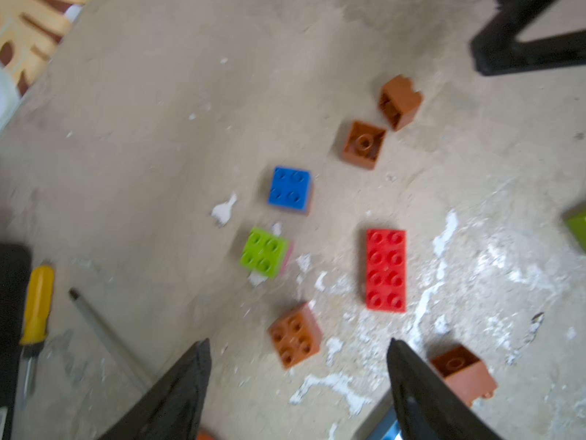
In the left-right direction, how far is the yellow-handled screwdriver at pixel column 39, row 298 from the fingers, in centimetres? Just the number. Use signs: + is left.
+27.8

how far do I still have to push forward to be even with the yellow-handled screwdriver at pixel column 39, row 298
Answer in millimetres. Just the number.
133

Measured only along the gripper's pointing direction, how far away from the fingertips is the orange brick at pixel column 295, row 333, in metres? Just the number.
0.070

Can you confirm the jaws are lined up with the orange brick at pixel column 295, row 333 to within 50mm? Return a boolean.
False

